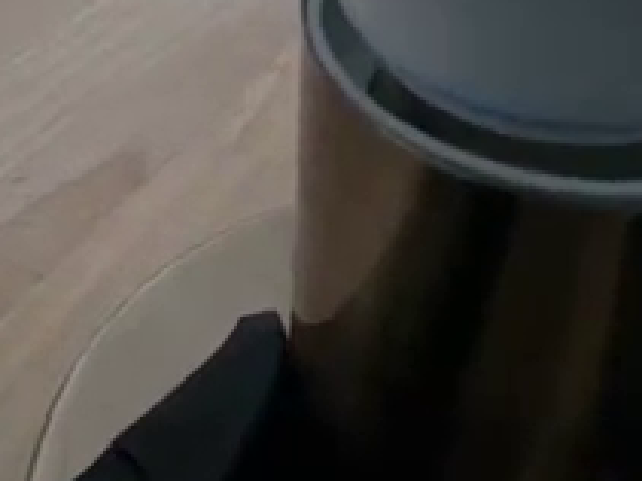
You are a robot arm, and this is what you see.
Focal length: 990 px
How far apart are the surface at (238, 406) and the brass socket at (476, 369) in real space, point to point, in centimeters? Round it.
2
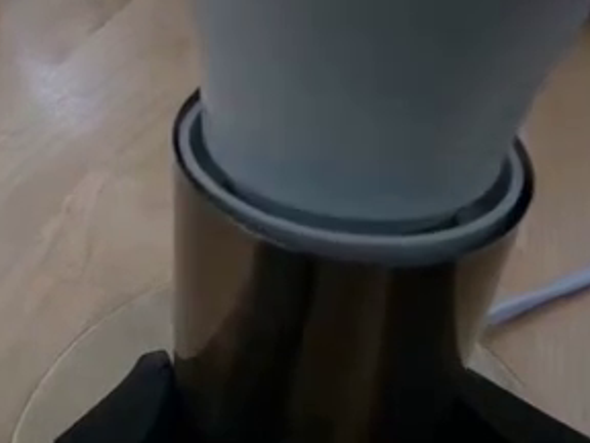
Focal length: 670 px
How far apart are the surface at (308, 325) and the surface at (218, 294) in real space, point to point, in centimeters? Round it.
1
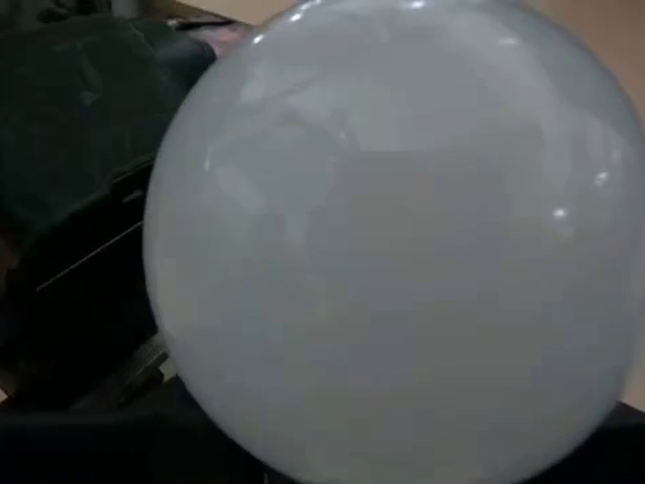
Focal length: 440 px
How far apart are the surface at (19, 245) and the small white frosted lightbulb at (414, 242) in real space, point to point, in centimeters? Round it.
6
